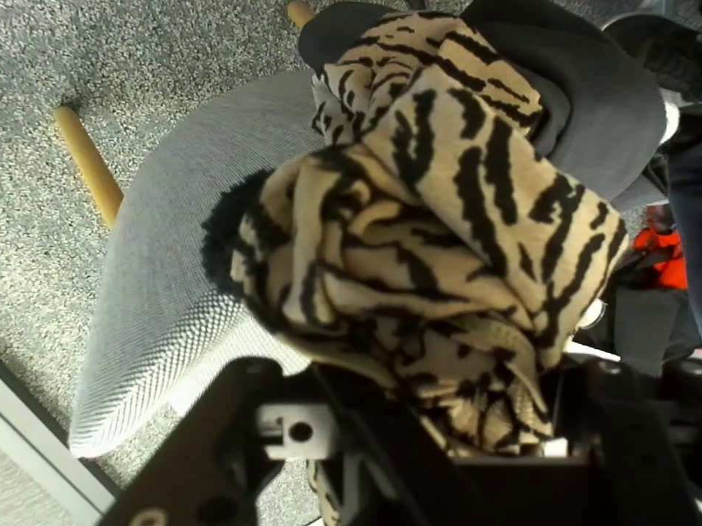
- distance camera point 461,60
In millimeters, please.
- 208 mm.
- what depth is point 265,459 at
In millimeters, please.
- Somewhere near 105 mm.
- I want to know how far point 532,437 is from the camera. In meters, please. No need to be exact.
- Roughly 0.12 m from the viewpoint.
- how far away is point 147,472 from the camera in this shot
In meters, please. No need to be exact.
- Somewhere near 0.09 m.
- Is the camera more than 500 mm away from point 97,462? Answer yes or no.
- yes
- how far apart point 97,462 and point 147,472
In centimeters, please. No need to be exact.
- About 128 cm, straight-line.
